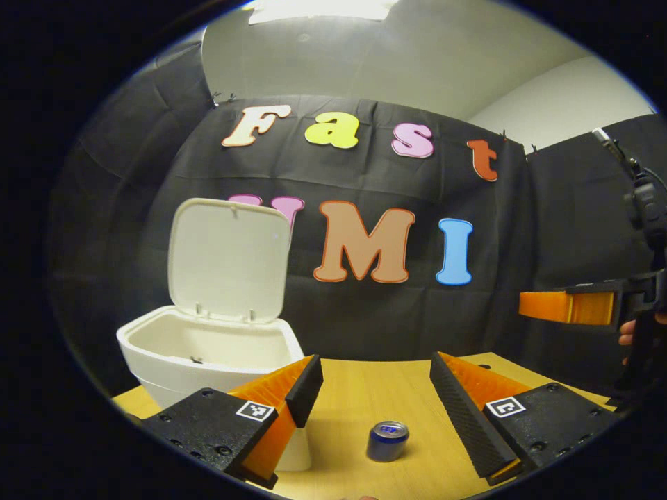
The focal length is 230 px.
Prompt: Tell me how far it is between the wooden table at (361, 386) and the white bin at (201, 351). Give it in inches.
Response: 17.1 in

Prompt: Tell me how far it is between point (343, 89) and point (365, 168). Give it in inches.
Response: 60.0 in

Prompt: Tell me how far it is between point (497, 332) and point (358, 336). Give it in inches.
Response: 21.4 in

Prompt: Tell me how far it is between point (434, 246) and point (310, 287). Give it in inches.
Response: 18.2 in

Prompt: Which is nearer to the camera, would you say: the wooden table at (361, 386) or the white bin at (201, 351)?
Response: The white bin

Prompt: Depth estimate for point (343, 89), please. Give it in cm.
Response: 150.5 cm

